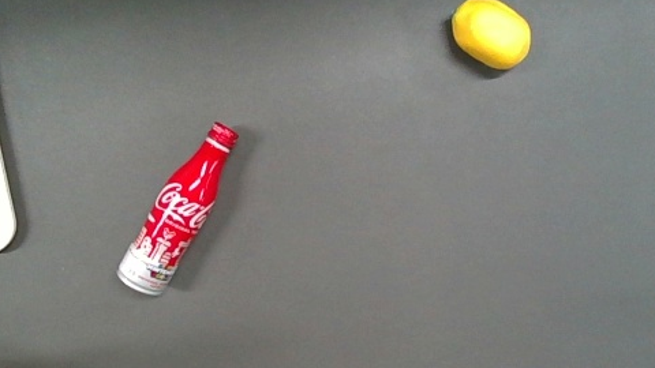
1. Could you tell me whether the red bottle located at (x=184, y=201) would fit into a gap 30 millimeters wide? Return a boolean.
False
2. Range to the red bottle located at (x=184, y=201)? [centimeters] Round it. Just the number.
51
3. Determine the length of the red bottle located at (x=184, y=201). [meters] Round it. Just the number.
0.19
